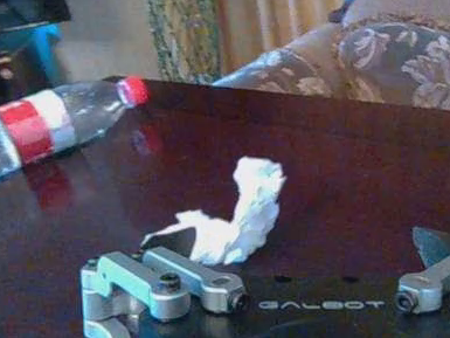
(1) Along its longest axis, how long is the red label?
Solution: It measures roughly 57 millimetres.
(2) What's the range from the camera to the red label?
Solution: That's 432 millimetres.
